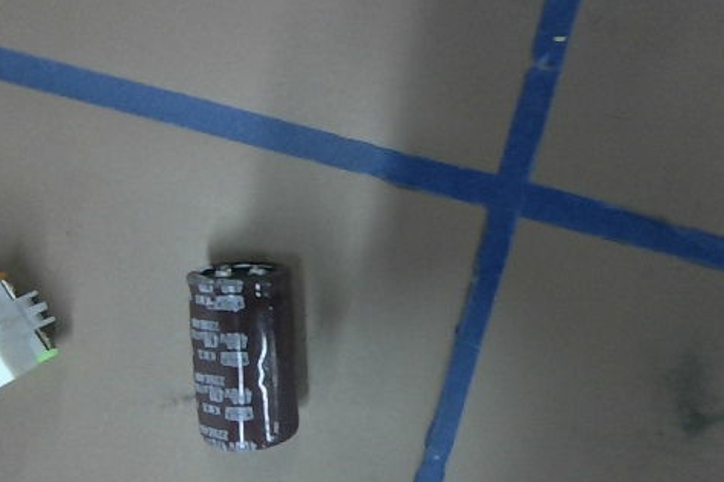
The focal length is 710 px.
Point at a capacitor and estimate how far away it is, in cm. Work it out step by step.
Location: (241, 302)
Edge pixels: (193, 359), (293, 353)
Size in pixels = √((293 − 193)² + (359 − 353)²) = 100 px
True size ≈ 2.9 cm
Distance from the camera = focal length × true size ÷ size in pixels = 710 × 2.9 ÷ 100 = 20.6 cm
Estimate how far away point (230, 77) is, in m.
0.215
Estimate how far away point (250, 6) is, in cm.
21.1
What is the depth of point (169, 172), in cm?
22.1
